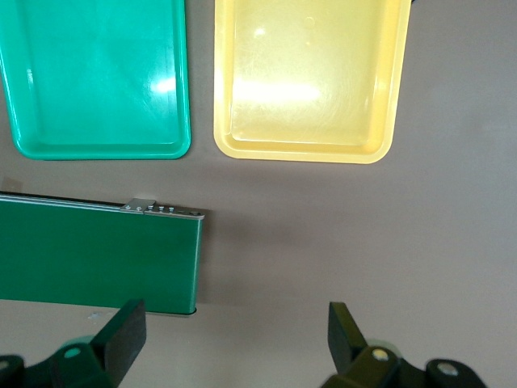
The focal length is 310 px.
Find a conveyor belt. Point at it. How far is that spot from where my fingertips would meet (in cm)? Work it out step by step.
Where the fingertips would meet: at (240, 309), depth: about 16.4 cm
Conveyor belt: at (97, 254), depth: about 44.0 cm
Forward = object depth - fingertip depth = 44.0 - 16.4 = 27.6 cm
Right of the fingertips: about -22.0 cm
Down from the fingertips: about 2.4 cm
Straight-line distance = sqrt(forward^2 + right^2 + down^2) = sqrt(27.6^2 + (-22.0)^2 + 2.4^2) = 35.4 cm
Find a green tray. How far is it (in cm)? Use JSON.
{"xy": [93, 77], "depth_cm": 45.2}
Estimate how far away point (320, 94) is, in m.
0.470
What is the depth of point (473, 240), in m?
0.535
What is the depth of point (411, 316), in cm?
56.3
